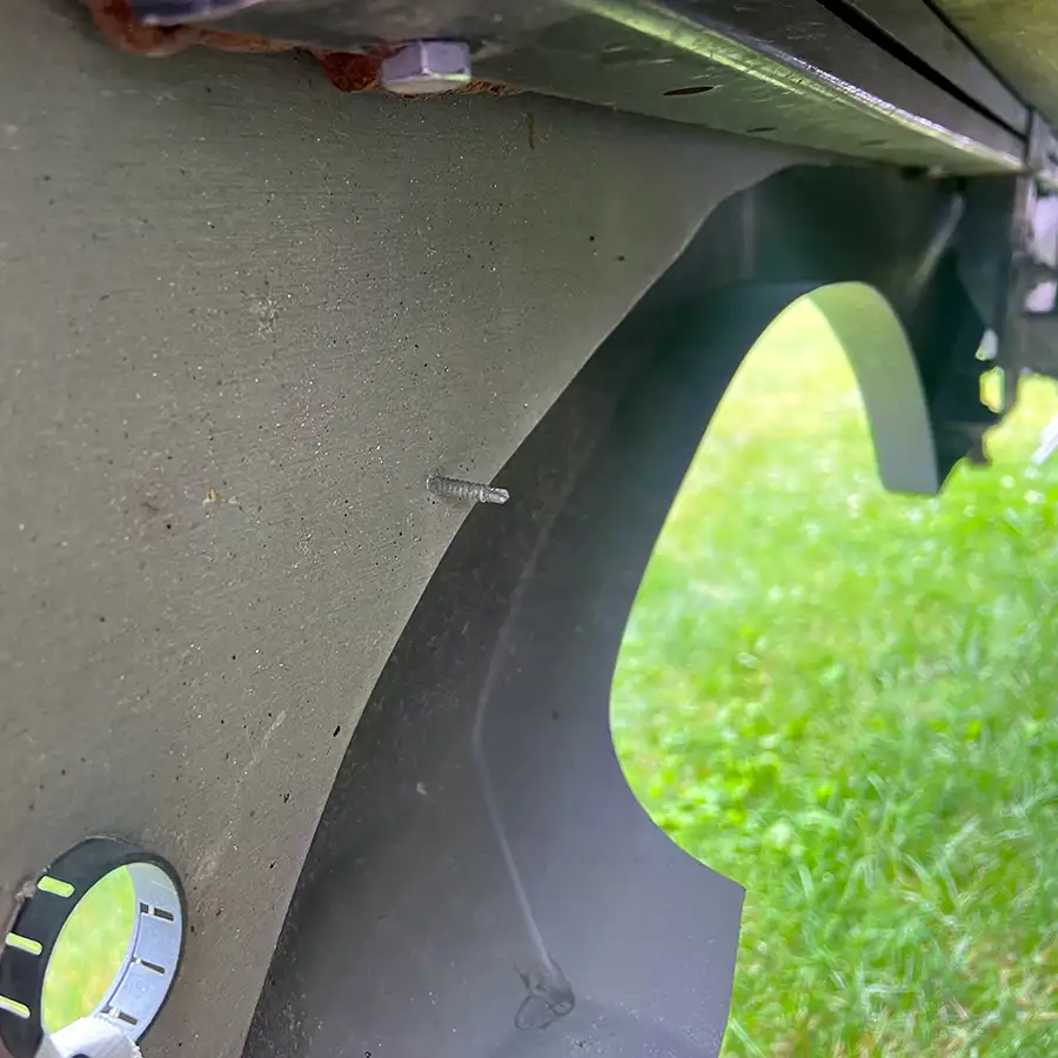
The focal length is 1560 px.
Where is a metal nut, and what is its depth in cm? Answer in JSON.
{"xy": [426, 68], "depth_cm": 24.5}
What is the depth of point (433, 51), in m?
0.245
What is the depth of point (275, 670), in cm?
29.4
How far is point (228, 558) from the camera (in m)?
0.276
